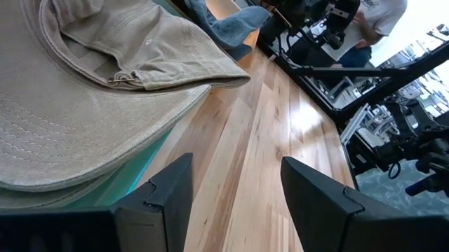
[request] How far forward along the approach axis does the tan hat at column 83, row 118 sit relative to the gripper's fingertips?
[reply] 4.2cm
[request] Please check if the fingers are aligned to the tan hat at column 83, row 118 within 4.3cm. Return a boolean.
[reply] false
